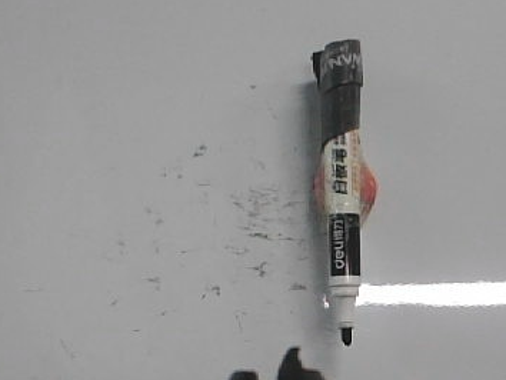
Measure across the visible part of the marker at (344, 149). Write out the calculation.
Actual size ≈ 13.6 cm
Opposite edges: (342, 40), (348, 344)
Size in pixels = √((348 - 342)² + (344 - 40)²) = 304 px
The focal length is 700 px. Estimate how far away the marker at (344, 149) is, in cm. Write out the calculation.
Depth = focal length · actual size / size in pixels = 700 · 13.6 / 304 = 31.3 cm
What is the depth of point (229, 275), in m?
0.335
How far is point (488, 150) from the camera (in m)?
0.341
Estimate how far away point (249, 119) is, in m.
0.343
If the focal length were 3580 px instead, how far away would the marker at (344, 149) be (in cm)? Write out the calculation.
Depth = focal length · actual size / size in pixels = 3580 · 13.6 / 304 = 160.2 cm
